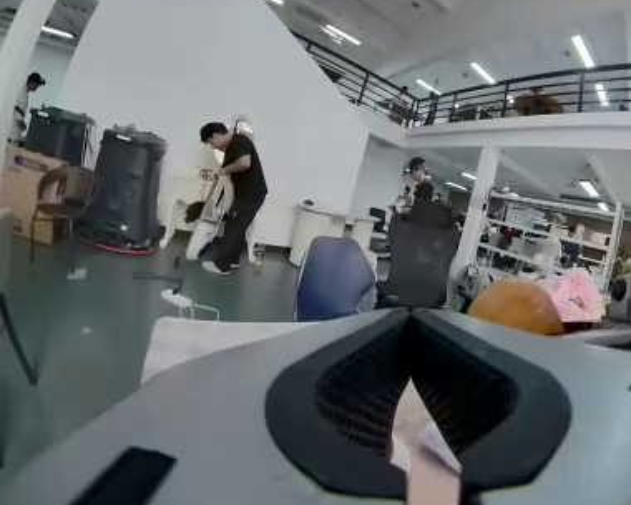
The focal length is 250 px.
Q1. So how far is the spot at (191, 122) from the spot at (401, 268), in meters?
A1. ~2.57 m

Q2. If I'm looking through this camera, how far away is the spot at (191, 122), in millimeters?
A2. ~2503 mm

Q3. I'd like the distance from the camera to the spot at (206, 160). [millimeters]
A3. ~2692 mm

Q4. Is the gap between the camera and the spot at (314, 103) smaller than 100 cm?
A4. no

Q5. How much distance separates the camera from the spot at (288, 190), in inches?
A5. ~122 in

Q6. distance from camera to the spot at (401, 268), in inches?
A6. ~61 in

